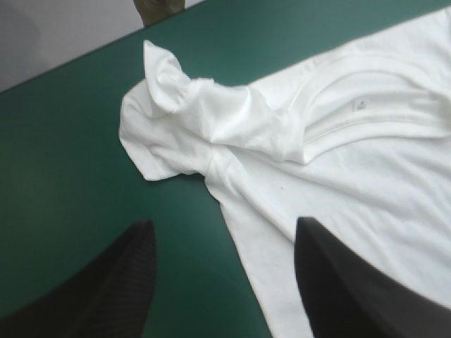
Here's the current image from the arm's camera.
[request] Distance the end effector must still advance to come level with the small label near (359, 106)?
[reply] 259 millimetres
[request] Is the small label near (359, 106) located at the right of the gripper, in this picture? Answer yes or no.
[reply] Yes
